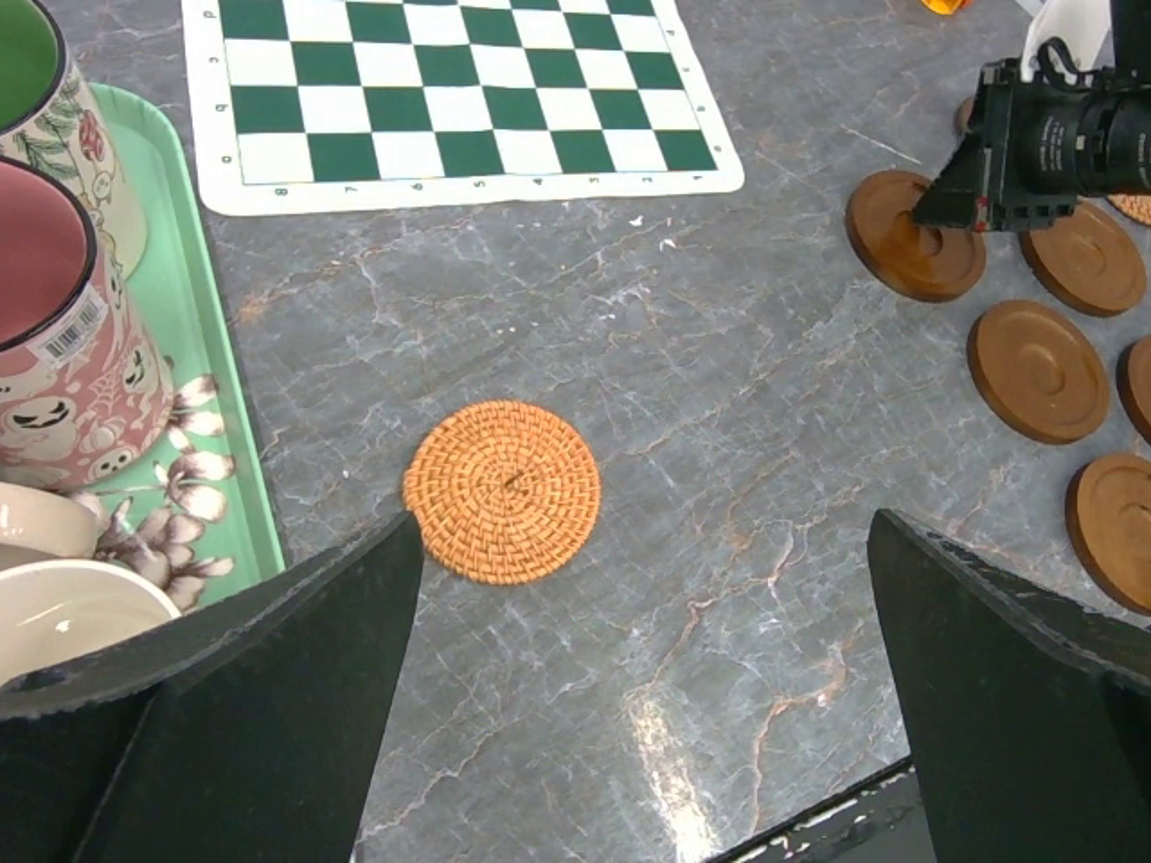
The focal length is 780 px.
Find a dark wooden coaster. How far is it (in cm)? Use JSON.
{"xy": [925, 261], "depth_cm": 54.7}
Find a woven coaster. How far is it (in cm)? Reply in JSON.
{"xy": [500, 480], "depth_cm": 39.7}
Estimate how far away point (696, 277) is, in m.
0.494
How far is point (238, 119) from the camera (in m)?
0.444
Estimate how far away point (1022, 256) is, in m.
0.595
